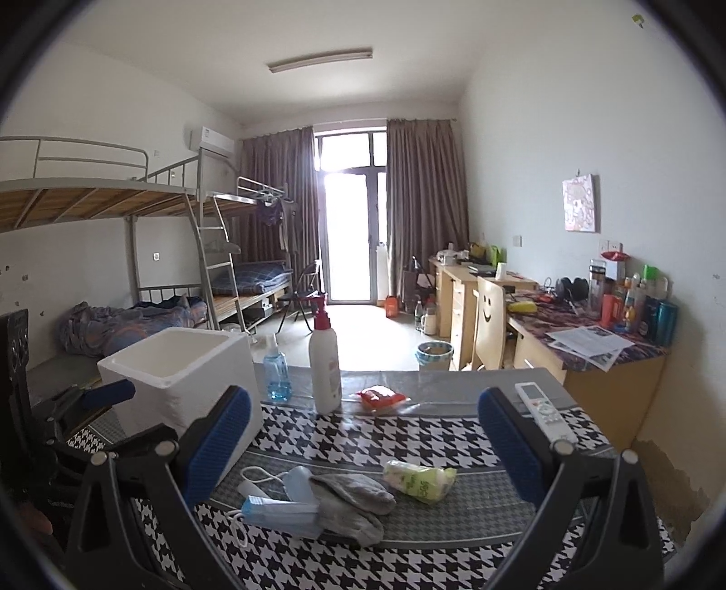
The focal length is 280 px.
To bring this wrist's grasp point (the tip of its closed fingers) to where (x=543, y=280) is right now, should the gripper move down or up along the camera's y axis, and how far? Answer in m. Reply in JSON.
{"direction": "up", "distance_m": 0.229}

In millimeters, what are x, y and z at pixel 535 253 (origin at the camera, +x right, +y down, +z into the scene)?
(1237, -397, 1700)

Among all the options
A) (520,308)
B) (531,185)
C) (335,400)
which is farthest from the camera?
(531,185)

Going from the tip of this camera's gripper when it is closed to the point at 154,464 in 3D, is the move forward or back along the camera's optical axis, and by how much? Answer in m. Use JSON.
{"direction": "back", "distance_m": 0.076}

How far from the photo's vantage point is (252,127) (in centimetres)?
354.9

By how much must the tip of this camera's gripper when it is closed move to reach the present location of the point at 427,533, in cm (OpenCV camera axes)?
(6.6, 20.1, 8.8)

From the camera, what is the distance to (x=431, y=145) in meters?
3.357

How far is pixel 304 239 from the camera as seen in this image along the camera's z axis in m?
3.857

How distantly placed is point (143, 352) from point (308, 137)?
4136mm

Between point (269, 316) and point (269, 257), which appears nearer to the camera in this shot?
point (269, 316)

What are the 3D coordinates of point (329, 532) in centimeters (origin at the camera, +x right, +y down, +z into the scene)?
(-3.6, 23.7, 22.3)

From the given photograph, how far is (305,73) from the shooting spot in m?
2.426

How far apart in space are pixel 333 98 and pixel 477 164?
223.7 centimetres

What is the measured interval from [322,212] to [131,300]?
2.830 meters

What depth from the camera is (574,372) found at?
0.535 metres

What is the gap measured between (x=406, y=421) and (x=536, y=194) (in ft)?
6.219

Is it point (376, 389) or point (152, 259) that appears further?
point (152, 259)

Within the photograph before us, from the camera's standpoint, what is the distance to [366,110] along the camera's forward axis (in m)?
3.343

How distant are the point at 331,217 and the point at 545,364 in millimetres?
3756

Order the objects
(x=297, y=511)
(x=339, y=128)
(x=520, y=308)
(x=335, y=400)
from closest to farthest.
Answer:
(x=297, y=511), (x=335, y=400), (x=520, y=308), (x=339, y=128)

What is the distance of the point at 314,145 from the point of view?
11.738 feet

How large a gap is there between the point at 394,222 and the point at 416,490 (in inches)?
146.12

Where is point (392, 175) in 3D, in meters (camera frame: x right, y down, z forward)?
(0.402, -1.849, 3.526)

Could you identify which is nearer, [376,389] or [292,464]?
[292,464]

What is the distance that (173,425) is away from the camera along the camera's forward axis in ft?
0.755

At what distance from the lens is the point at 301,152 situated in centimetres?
356.8

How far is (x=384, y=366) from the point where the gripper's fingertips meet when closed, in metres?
2.165
